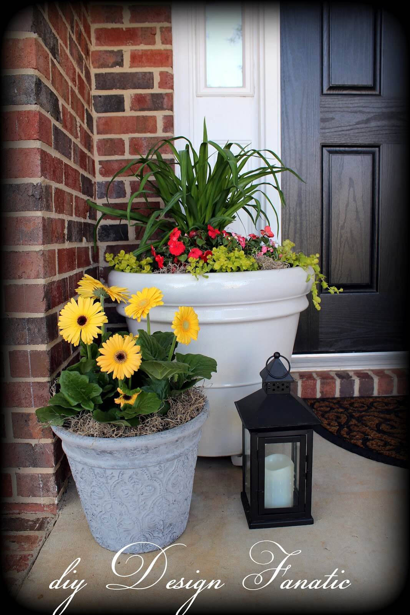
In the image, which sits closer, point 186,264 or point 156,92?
point 186,264

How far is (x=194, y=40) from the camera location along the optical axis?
196 centimetres

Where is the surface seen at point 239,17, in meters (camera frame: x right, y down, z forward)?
(0.15, -1.29, 1.98)

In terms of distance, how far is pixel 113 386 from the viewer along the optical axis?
109 cm

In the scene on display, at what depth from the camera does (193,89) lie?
1984 mm

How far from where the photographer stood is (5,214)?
1.15 meters

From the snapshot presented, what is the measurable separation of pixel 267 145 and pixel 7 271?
4.33 feet

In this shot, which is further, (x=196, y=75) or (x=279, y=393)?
(x=196, y=75)

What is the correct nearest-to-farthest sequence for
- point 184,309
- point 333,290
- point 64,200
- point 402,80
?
point 184,309
point 64,200
point 333,290
point 402,80

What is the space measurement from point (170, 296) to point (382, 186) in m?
1.29

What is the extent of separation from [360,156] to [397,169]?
0.59ft

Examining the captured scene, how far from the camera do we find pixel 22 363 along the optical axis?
1.19 metres

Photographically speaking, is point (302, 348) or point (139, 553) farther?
point (302, 348)

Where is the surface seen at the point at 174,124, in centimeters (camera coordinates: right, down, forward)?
(-14, -81, 197)

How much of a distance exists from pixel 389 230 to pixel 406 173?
0.26m

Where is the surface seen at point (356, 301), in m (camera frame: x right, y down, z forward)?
(0.72, -0.03, 2.11)

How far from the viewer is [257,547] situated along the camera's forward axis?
42.7 inches

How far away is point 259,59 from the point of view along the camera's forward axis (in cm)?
198

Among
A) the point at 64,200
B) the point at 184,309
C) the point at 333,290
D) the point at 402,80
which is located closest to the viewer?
the point at 184,309

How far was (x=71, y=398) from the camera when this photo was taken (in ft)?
3.39

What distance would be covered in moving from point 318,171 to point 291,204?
0.63ft

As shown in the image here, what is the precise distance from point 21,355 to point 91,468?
1.22ft

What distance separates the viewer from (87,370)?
3.58ft
